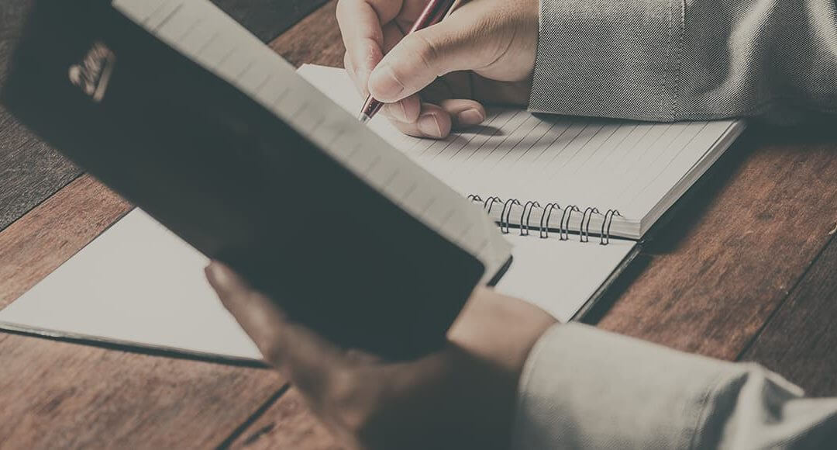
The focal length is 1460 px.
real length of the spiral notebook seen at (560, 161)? 19.5 cm
